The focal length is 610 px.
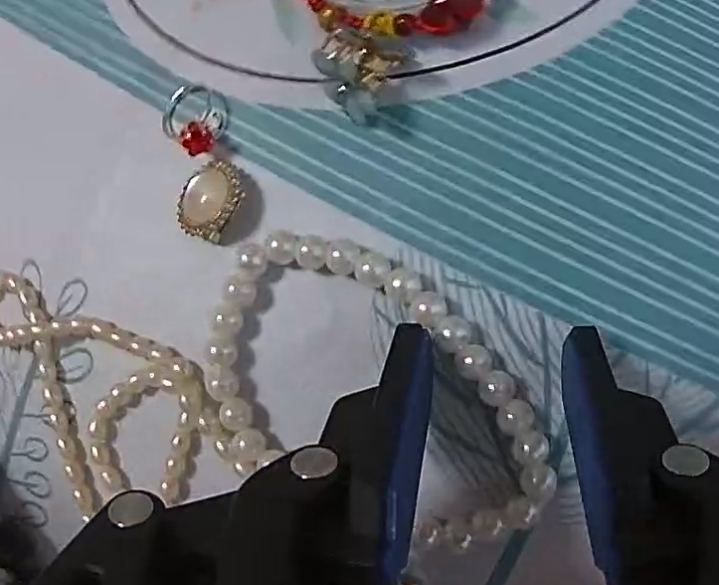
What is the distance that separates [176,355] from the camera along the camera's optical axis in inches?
5.72

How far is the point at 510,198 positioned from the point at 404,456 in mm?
68

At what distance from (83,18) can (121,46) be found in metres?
0.023

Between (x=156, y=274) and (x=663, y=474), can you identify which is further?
(x=156, y=274)

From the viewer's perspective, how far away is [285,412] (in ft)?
0.455

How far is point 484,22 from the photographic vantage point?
0.136 meters

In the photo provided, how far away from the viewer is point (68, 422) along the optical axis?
15.1 centimetres

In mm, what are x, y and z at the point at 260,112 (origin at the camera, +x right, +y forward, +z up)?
(-26, 146, 43)

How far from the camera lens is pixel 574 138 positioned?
129 mm

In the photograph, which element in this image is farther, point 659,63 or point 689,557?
point 659,63

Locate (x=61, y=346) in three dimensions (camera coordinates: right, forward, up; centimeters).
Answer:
(-8.3, 15.4, -1.7)

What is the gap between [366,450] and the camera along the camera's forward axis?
0.087 metres

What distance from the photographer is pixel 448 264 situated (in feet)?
0.438

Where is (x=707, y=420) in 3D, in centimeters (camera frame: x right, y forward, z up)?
(7.5, 11.8, -3.1)

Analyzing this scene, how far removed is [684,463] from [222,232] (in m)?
0.111

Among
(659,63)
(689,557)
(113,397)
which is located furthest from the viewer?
(113,397)

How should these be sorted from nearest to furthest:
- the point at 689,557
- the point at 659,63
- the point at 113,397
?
1. the point at 689,557
2. the point at 659,63
3. the point at 113,397

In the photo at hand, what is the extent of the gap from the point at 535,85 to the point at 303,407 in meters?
0.092

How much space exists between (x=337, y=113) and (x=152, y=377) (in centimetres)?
7.9

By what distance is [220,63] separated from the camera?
0.150 metres

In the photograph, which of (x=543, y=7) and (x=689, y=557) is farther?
(x=543, y=7)

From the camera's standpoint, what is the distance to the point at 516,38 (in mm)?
134

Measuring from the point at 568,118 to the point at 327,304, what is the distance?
0.070 metres
